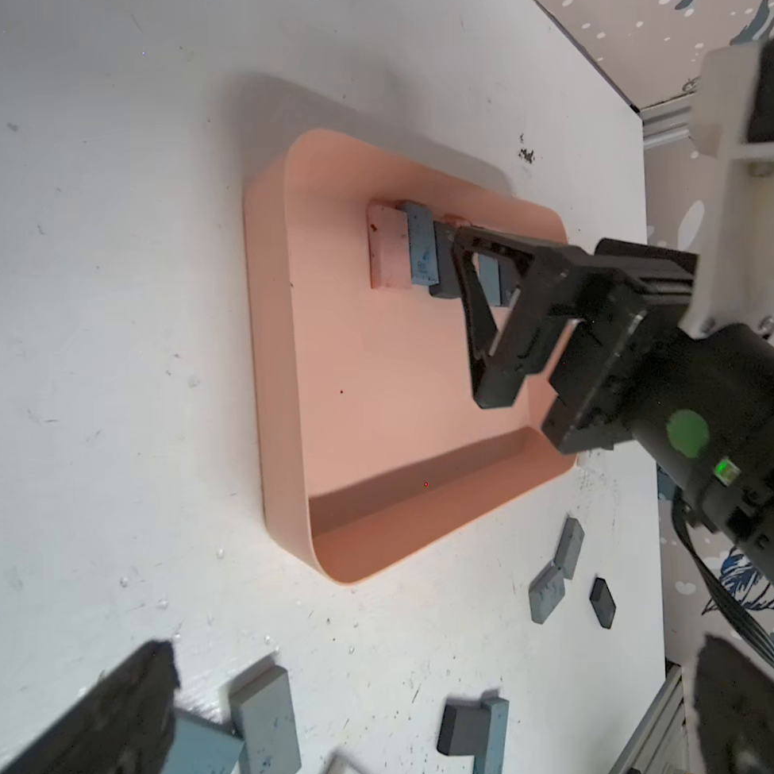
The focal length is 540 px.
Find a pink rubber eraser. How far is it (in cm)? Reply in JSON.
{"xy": [384, 219], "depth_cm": 30.3}
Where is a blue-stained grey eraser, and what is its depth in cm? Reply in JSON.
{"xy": [263, 702], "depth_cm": 23.1}
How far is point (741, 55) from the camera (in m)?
0.171
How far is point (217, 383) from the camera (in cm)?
23.2
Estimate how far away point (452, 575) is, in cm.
35.7
